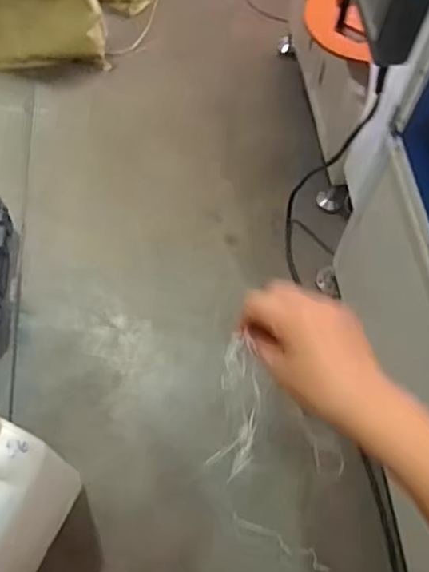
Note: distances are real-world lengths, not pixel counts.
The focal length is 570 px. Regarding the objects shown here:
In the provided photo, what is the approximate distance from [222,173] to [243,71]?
0.41 meters

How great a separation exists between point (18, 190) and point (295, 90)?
963 mm

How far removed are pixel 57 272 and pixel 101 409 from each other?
1.385 feet

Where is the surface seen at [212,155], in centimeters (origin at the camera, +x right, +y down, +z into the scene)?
(-0.6, -43.0, 188.6)

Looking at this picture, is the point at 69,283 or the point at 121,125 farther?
the point at 121,125

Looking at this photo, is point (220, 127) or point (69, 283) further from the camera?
point (220, 127)

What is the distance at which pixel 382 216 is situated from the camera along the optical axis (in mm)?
1216

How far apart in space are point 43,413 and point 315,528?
0.75m

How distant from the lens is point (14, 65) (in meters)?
1.89

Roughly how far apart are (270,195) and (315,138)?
23.3 cm

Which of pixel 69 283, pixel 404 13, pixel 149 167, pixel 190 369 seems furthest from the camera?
pixel 149 167

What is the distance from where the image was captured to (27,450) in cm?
99.8

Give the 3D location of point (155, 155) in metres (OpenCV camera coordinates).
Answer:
(-0.197, -0.431, 1.887)

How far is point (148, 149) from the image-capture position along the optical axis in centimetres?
190.1

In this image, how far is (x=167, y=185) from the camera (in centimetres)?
183.8

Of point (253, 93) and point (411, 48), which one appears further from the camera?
point (253, 93)

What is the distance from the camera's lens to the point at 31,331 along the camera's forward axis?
155.5 centimetres

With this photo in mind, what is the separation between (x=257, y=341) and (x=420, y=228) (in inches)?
23.99

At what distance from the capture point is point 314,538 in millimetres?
1301

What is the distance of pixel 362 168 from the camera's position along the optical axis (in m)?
1.25

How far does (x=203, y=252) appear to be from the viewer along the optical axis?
1.71 metres

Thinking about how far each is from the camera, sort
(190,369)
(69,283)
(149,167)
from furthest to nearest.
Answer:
1. (149,167)
2. (69,283)
3. (190,369)

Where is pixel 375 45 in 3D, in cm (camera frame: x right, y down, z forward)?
(27.5, -41.3, 98.9)
